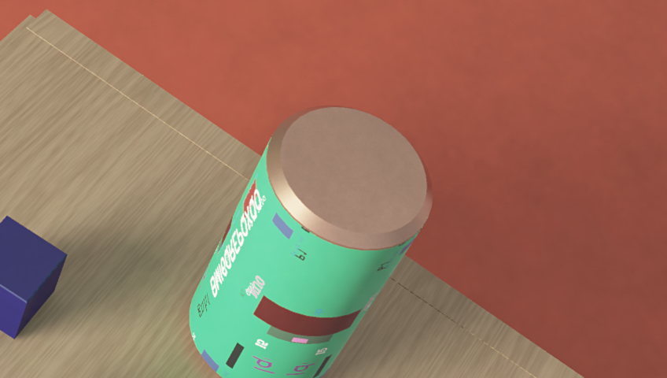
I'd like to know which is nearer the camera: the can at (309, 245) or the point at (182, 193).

the can at (309, 245)

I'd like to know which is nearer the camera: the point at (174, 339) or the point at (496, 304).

the point at (174, 339)

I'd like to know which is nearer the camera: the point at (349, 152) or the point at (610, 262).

the point at (349, 152)

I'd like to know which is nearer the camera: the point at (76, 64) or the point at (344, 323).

the point at (344, 323)

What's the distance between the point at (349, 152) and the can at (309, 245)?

1.6 in

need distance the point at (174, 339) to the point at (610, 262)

20.8 in

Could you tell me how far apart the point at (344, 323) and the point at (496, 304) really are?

18.0 in

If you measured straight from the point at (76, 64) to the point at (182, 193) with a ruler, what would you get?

3.2 in

